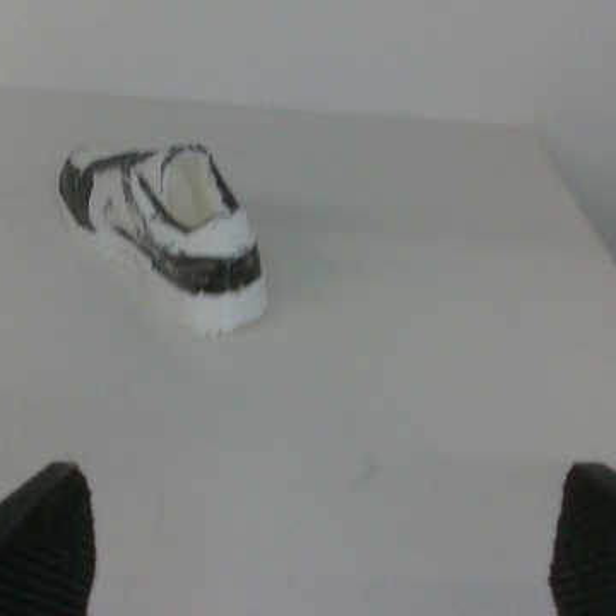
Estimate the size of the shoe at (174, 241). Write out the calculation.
Physical span ≈ 10.6 cm
Opposite edges: (122, 151), (227, 333)
Span in the image = √((227 - 122)² + (333 - 151)²) = 210 px
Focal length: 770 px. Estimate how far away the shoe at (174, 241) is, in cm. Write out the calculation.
Distance = focal length · physical span / span in the image = 770 · 10.6 / 210 = 38.9 cm
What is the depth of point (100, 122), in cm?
57.5
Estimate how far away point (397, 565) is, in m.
0.280
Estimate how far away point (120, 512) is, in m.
0.290
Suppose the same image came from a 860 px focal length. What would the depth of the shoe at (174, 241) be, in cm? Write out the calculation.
Distance = focal length · physical span / span in the image = 860 · 10.6 / 210 = 43.4 cm
